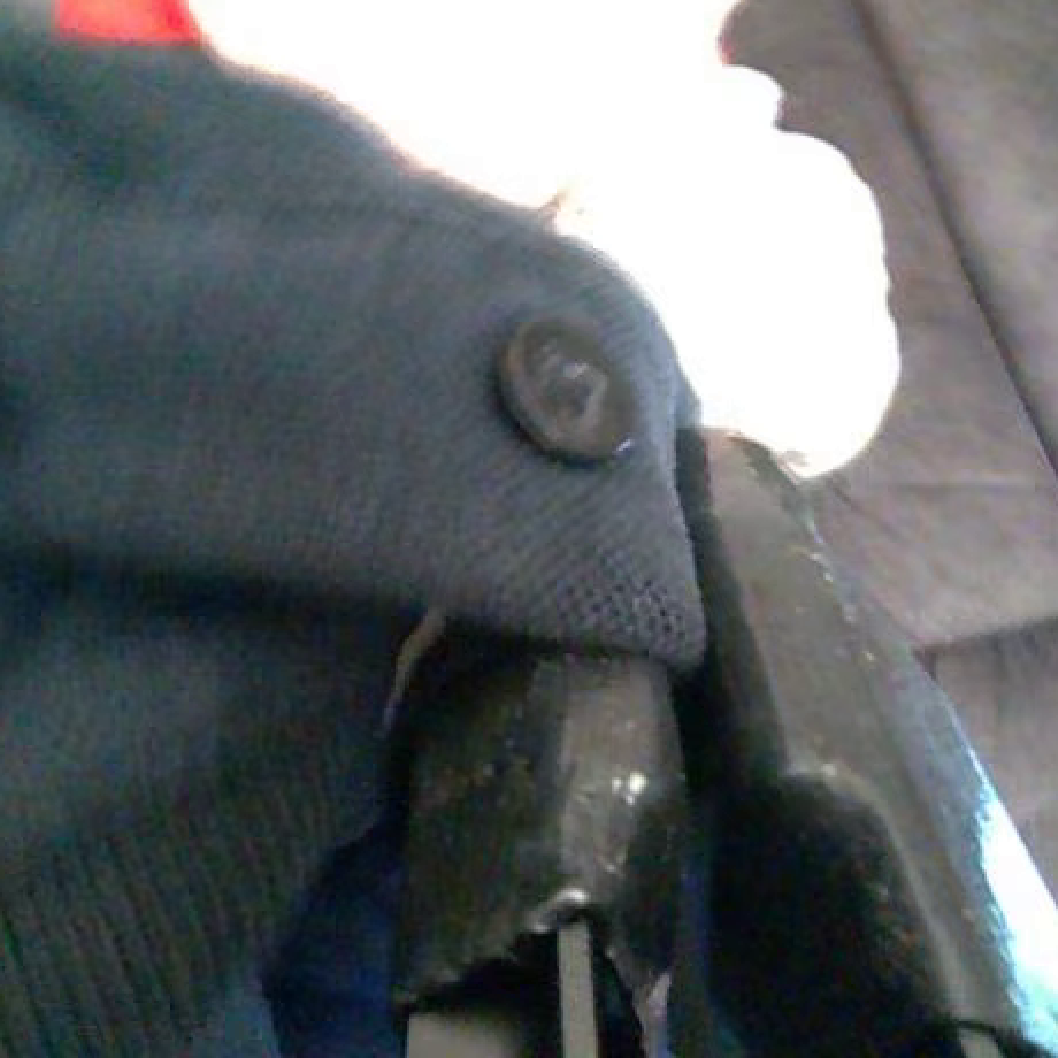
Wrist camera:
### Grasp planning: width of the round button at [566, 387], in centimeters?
1.1 cm

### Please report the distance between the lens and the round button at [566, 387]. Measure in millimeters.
64 mm

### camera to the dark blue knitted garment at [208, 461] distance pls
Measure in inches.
2.5 in

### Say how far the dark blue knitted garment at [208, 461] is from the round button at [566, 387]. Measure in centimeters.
2.5 cm

